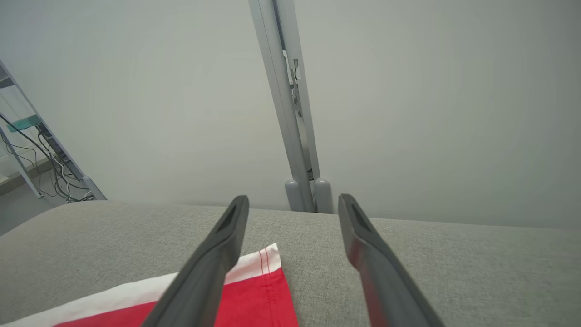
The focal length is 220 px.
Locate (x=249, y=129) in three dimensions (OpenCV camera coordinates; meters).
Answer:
(-0.096, -0.122, 0.530)

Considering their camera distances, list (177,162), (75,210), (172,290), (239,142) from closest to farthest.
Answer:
(172,290)
(75,210)
(239,142)
(177,162)

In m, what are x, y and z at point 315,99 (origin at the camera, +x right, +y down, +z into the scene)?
(0.050, -0.164, 0.448)

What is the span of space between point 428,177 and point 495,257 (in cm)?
31.2

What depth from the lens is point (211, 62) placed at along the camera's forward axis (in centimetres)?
46.6

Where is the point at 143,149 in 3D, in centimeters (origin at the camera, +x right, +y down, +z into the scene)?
(-47.3, -10.3, 71.7)

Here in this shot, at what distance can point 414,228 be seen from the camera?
214mm

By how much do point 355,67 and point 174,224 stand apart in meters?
0.380

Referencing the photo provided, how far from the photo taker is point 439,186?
0.452m

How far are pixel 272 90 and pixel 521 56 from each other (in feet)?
1.302

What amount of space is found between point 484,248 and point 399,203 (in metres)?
0.347

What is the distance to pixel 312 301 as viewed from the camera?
0.537 ft

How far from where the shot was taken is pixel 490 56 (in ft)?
1.015

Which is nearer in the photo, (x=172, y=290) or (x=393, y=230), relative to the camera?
(x=172, y=290)

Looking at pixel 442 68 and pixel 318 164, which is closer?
pixel 442 68

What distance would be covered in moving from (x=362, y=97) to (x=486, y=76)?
185mm

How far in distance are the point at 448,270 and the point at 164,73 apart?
2.075 ft

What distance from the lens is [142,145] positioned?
707 mm

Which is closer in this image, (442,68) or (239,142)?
(442,68)

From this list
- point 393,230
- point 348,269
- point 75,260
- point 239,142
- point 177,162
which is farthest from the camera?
point 177,162

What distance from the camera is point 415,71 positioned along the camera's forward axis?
1.169ft

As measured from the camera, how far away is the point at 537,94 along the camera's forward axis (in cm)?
31.0

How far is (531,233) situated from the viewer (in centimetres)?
18.3
